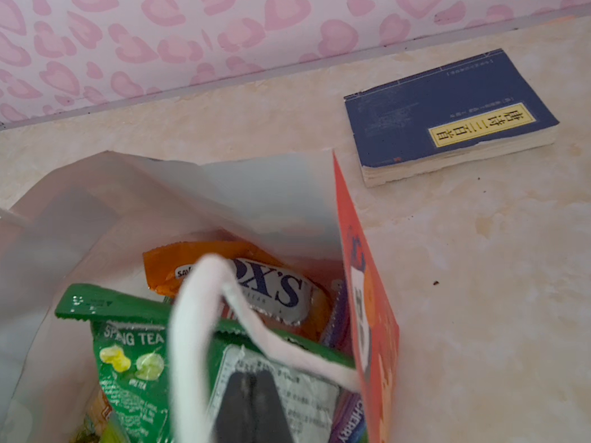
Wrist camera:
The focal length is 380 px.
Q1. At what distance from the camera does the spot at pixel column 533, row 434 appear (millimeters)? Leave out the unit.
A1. 318

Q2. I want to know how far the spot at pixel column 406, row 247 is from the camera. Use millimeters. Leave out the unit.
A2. 397

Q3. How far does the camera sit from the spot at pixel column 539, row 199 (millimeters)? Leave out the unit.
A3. 386

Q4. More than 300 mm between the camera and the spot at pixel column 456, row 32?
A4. yes

